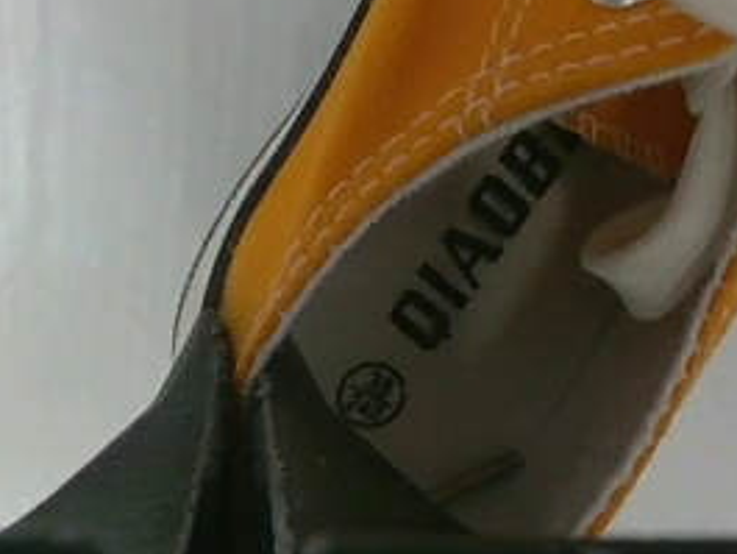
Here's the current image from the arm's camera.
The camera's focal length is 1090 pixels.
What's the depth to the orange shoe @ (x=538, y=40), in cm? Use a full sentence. Looking through the camera, the orange shoe @ (x=538, y=40) is about 11.5 cm away.
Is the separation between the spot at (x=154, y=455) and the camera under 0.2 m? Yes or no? yes
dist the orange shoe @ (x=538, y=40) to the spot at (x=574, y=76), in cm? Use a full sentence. The straight-line distance between the orange shoe @ (x=538, y=40) and the spot at (x=574, y=76) is 0.5 cm.
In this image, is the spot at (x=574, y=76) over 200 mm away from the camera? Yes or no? no
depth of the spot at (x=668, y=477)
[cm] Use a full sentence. The camera sees the spot at (x=668, y=477) at a depth of 23.3 cm.
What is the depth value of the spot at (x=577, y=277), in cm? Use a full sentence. Relative to the camera, the spot at (x=577, y=277) sits at a depth of 14.4 cm.
